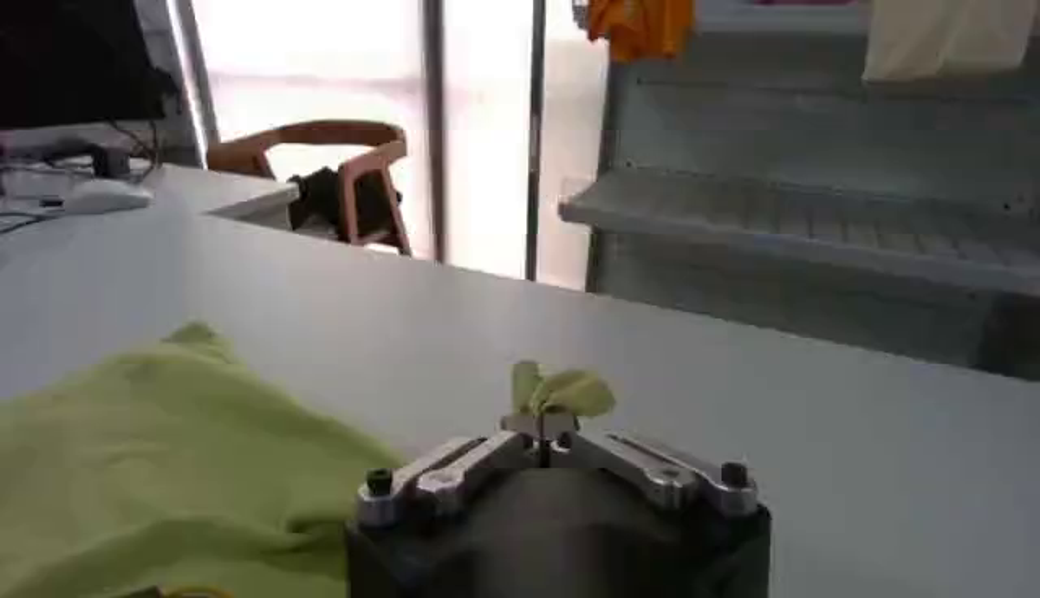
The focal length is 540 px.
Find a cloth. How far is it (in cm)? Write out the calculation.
Position in the image: (644, 25)
Edges: (589, 30), (689, 30)
Size in pixels = 689 - 589 = 100 px
Real size: about 17.5 cm
Distance from the camera = focal length * real size / size in pixels = 540 * 17.5 / 100 = 94.5 cm
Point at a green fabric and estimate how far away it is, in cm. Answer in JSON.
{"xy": [179, 483], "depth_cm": 31.3}
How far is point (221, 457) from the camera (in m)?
0.333
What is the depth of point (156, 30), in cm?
225.3
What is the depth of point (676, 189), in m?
1.219
